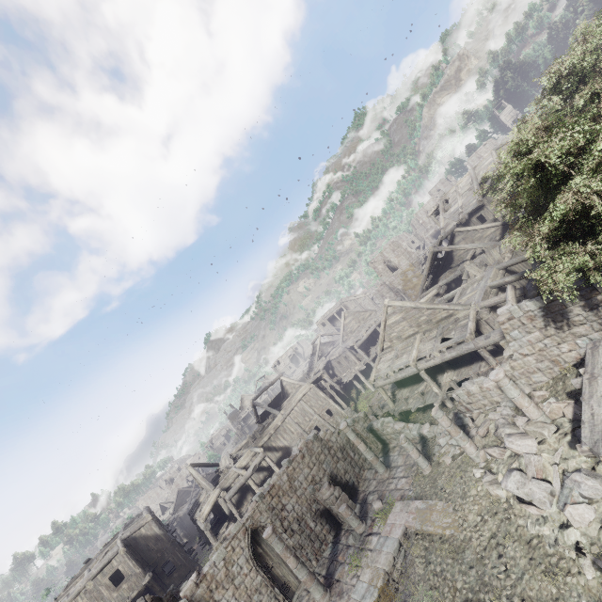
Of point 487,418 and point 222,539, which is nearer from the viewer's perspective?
point 487,418

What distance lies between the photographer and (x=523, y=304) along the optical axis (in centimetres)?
1177

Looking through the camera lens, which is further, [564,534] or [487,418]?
[487,418]

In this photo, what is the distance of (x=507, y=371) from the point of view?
13.2 meters

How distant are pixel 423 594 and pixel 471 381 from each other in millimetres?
8778

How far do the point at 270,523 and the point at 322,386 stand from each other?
33434 mm

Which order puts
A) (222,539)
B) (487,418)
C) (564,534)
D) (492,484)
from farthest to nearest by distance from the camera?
(222,539)
(487,418)
(492,484)
(564,534)

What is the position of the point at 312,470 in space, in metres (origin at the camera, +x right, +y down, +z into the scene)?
(0.74, 10.73, 19.02)

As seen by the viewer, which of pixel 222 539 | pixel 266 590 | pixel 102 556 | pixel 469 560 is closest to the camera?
pixel 469 560

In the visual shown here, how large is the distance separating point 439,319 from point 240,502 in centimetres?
2350

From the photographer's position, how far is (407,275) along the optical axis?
2016 inches

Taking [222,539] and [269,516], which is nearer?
[269,516]

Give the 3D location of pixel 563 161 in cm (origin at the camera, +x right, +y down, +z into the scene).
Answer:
(748, -397, 856)

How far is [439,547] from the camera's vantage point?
11.8 m

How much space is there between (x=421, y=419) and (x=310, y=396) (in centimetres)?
1523

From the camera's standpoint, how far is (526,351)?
12461mm

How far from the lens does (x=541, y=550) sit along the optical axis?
28.4 ft

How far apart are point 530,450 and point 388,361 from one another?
12137 millimetres

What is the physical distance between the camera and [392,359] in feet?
71.2

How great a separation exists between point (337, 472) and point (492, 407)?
10485 mm

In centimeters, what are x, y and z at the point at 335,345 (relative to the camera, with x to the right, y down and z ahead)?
(566, 737, 4966)

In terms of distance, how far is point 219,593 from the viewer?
14.3m

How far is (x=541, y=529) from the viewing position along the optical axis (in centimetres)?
895
